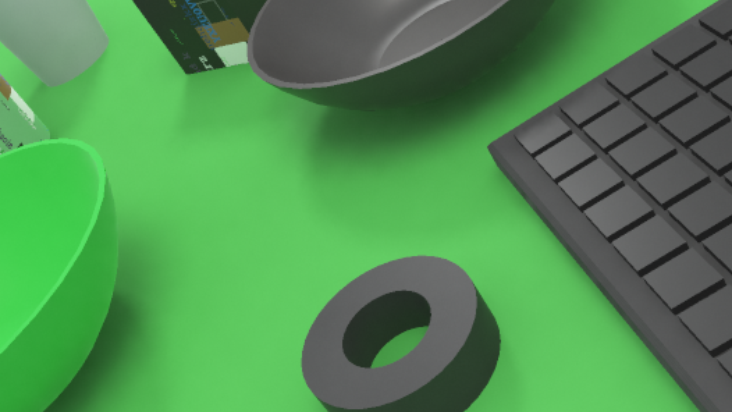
What distance is the spot at pixel (91, 280) from the camera at (cm)? Return JSON.
=> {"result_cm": 38.8}
How far does the camera sit from the spot at pixel (681, 201) (cm)? Return JSON.
=> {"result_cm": 31.1}
What is the distance between the camera and the spot at pixel (553, 127) (cm)? Return JSON.
=> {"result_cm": 36.7}
Is the spot at pixel (436, 106) or is the spot at pixel (629, 220) the farther one from the camera? Return JSON.
=> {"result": "spot at pixel (436, 106)"}
